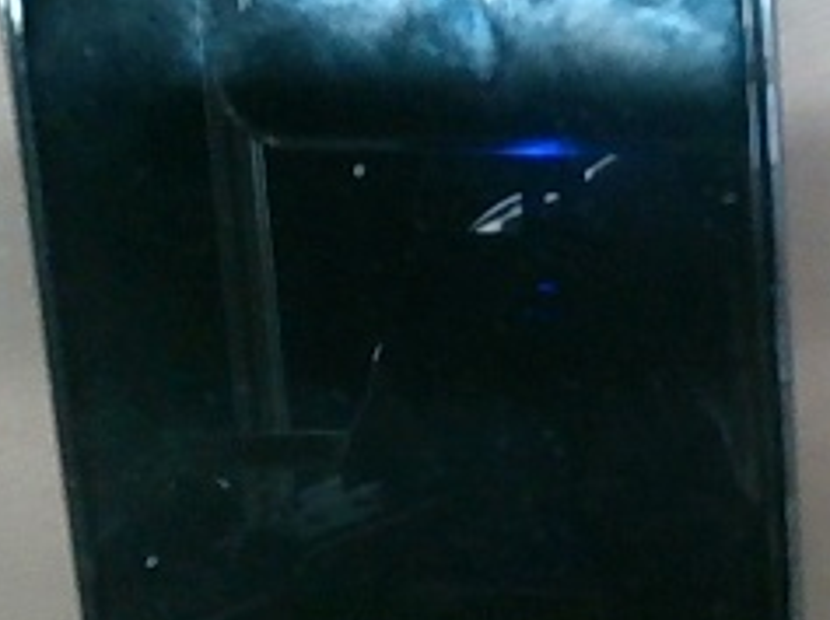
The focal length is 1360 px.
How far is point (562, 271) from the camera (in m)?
0.122
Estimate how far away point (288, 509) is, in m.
0.127
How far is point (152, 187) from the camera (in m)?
0.123
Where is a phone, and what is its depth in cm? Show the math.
Location: (400, 131)
Opposite edges: (72, 511), (784, 456)
Size in the image = √((784 - 72)² + (511 - 456)²) = 714 px
True size ≈ 6.8 cm
Distance from the camera = focal length · true size / size in the image = 1360 · 6.8 / 714 = 13.0 cm
